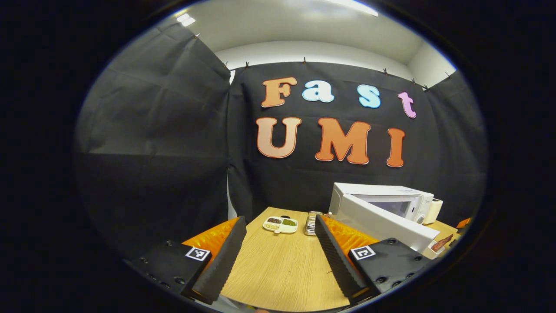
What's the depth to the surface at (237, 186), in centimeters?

Approximately 106.6 cm

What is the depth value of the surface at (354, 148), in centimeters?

Approximately 80.1 cm

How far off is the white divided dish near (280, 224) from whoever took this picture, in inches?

Approximately 23.7 in

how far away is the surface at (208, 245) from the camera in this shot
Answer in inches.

Approximately 3.2 in

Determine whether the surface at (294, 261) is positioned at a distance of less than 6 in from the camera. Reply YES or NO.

NO

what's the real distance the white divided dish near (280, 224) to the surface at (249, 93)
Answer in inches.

Approximately 43.0 in

